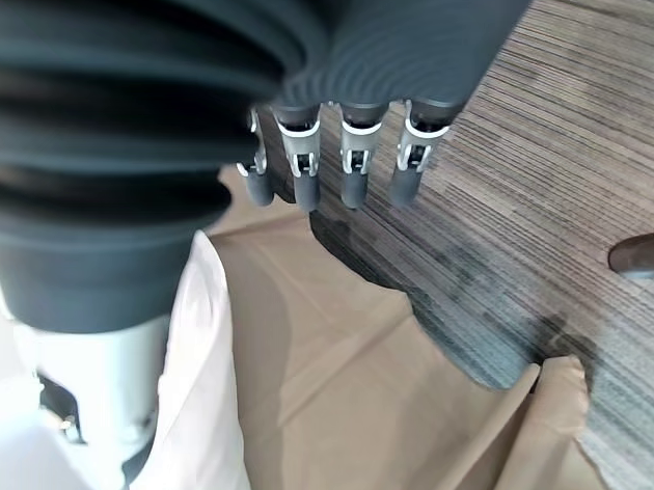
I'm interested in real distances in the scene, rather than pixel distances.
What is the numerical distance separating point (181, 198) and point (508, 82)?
0.66m

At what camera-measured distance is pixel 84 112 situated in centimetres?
4.8

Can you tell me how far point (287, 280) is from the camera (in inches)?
20.81

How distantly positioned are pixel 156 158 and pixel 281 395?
15.05 inches

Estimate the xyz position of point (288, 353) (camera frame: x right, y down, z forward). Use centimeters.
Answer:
(-5.2, 14.6, 43.0)

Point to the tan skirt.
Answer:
(360, 389)

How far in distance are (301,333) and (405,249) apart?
0.37 m

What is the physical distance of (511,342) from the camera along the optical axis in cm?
63.0

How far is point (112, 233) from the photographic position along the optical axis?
6.0 cm

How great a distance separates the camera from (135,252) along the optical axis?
0.227 feet

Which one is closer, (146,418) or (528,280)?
(146,418)

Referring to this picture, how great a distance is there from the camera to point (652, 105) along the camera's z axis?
1.542 feet

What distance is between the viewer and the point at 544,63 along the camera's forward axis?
1.775 ft

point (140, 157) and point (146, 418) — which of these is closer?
point (140, 157)

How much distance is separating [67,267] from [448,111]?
10.8cm

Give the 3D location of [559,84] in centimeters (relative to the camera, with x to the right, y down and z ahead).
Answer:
(35.9, -24.8, 53.4)

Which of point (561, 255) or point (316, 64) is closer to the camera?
point (316, 64)

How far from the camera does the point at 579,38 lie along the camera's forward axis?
20.06 inches
